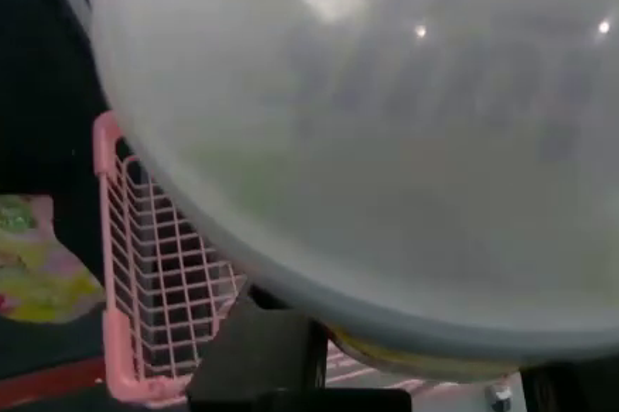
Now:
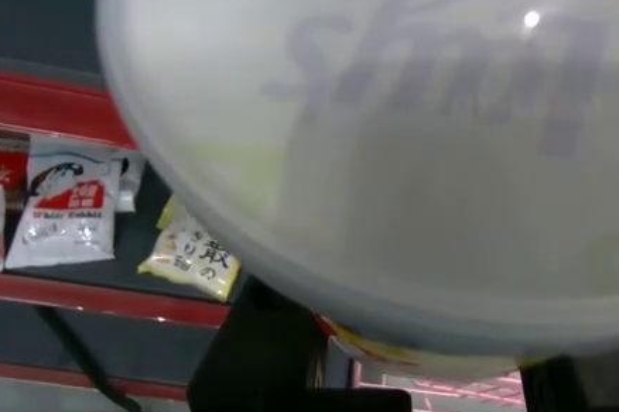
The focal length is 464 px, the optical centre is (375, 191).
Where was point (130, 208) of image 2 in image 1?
out of view
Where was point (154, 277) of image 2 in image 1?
out of view
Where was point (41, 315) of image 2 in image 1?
out of view
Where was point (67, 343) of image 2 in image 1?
out of view
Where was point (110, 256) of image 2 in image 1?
out of view
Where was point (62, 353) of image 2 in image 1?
out of view
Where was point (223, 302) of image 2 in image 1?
out of view
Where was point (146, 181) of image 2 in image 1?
out of view
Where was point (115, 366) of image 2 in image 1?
out of view
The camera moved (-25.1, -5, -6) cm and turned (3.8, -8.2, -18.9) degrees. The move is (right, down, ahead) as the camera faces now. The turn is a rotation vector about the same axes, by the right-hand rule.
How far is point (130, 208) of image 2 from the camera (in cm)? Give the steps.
Match in image 1: out of view, so can't triangulate
Depth ≈ 69.2 cm
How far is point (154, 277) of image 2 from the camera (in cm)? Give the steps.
Match in image 1: out of view, so can't triangulate
Depth ≈ 66.0 cm
